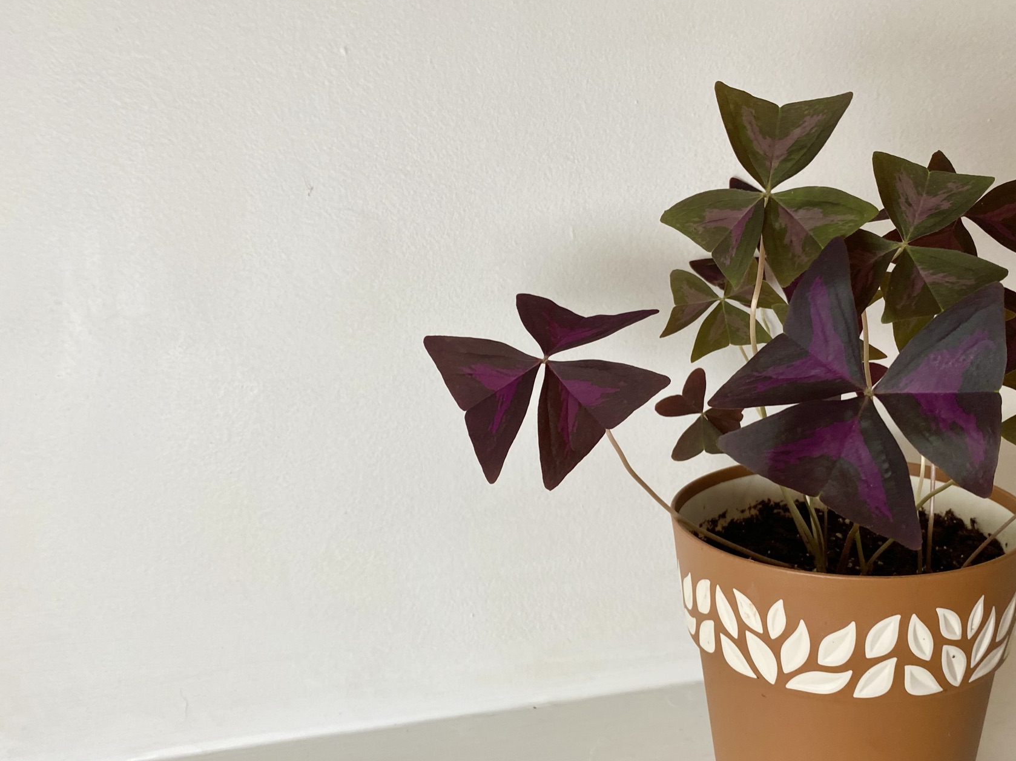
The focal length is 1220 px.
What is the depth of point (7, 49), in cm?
49.5
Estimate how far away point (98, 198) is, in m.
0.516
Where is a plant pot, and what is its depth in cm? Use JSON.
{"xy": [846, 691], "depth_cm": 44.3}
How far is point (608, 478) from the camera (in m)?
0.605
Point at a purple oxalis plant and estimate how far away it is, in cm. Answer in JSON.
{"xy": [823, 338], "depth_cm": 39.6}
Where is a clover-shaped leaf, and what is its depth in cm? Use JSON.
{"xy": [856, 424], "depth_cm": 38.6}
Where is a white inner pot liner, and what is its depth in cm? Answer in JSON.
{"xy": [767, 489], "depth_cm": 53.6}
